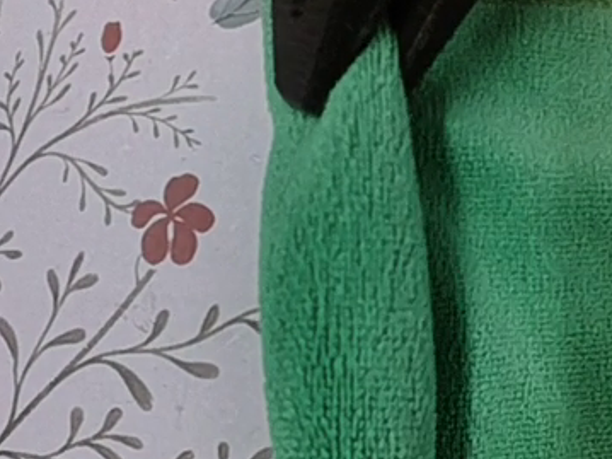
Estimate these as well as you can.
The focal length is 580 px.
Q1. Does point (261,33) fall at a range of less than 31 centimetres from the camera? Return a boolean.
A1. True

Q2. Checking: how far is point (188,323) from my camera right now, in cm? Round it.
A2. Looks like 12 centimetres.

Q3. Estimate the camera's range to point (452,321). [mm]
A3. Estimated at 100 millimetres.

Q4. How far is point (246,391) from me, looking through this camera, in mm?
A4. It's 114 millimetres away.

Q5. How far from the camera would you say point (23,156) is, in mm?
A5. Depth: 128 millimetres.

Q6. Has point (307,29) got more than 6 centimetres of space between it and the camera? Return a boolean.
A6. True

